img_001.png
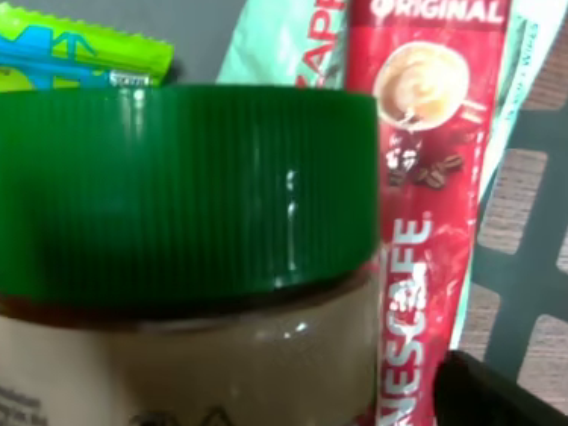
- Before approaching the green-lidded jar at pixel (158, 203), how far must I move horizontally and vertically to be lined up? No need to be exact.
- 6 millimetres to the left, 49 millimetres up
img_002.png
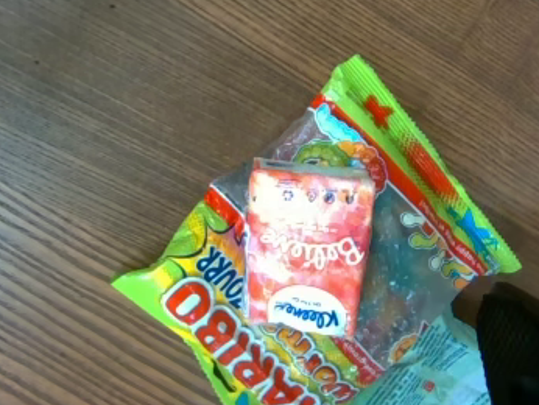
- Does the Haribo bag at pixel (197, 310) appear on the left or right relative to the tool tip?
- left
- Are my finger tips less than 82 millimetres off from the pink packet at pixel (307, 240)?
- nope
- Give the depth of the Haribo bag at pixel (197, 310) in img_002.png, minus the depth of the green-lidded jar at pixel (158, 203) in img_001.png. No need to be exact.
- 188 millimetres
